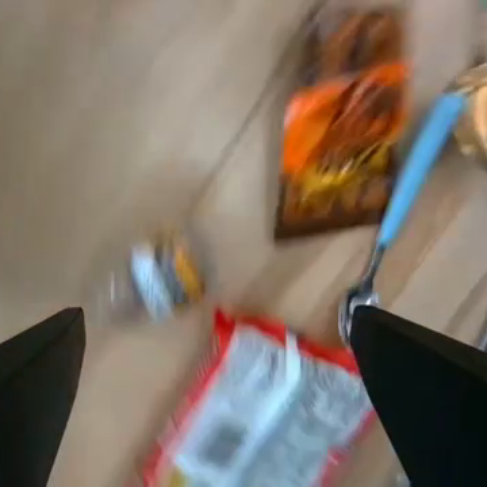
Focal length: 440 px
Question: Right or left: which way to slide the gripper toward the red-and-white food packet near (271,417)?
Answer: Right

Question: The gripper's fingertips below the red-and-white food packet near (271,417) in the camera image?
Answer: No

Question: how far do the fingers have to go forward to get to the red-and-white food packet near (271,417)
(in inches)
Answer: Approx. 4.0 in

